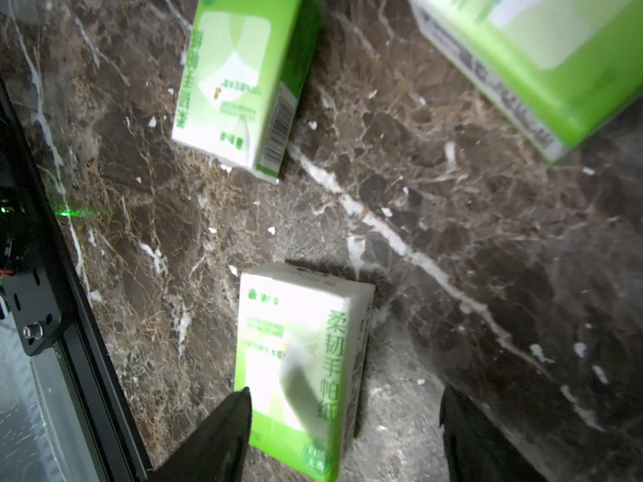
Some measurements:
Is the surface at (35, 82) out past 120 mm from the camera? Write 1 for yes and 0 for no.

1

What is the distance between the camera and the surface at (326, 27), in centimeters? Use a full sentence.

Measured from the camera, the surface at (326, 27) is 13.1 cm away.

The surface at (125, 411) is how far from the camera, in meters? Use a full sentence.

Seen from the camera, the surface at (125, 411) lies at a depth of 0.206 m.

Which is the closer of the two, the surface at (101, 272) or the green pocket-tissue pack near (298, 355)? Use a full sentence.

Of the surface at (101, 272) and the green pocket-tissue pack near (298, 355), the camera is closer to the green pocket-tissue pack near (298, 355).

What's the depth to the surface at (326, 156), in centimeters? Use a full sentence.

The surface at (326, 156) is at a depth of 13.2 cm.

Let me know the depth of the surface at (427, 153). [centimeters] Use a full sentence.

Relative to the camera, the surface at (427, 153) sits at a depth of 11.1 cm.

